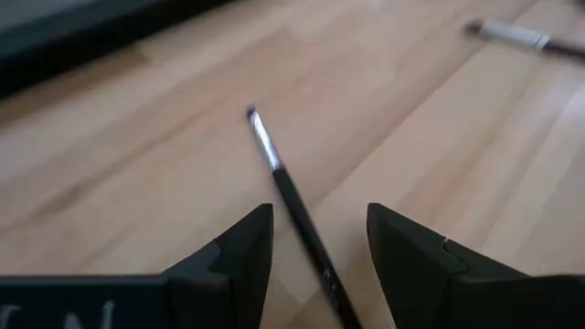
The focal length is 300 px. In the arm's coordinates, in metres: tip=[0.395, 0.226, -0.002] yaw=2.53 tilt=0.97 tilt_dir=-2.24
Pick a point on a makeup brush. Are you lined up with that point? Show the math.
Makeup brush: at (292, 206)
Spot straight below the gripper: (319, 226)
Error right in the image ≈ -0.010 m
Error up in the image ≈ 0.008 m
Image right, in the arm's axes = (cos(yaw), sin(yaw)) = (cos(2.53), sin(2.53)) = (-0.819, 0.574)
Image up, in the arm's axes = (-sin(yaw), cos(yaw)) = (-0.574, -0.819)
Move = error right · image right + error up · image up = -0.010 · (-0.819, 0.574) + 0.008 · (-0.574, -0.819) = (0.004, -0.012) m
Goal = tip + move = (0.395, 0.226) + (0.004, -0.012) = (0.399, 0.214) m
Distance to move = √(0.004² + (-0.012)²) = 0.013 m
Lined up (within 0.02 m)? 0.013 < 0.02, so yes
